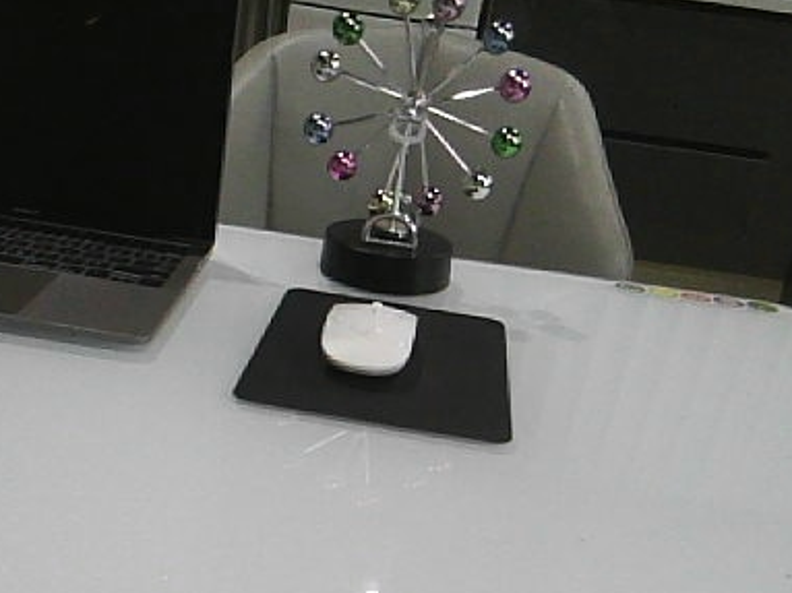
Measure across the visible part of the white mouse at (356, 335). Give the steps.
True size ≈ 5.7 cm
Opposite edges: (322, 329), (412, 346)
Size in pixels = √((412 − 322)² + (346 − 329)²) = 92 px
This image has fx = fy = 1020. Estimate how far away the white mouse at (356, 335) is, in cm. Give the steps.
Depth = focal length × true size / size in pixels = 1020 × 5.7 / 92 = 63.2 cm
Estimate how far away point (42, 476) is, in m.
0.49
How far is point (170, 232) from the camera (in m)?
0.81
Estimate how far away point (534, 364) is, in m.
0.69
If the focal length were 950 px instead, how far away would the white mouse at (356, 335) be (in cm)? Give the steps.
Depth = focal length × true size / size in pixels = 950 × 5.7 / 92 = 58.9 cm
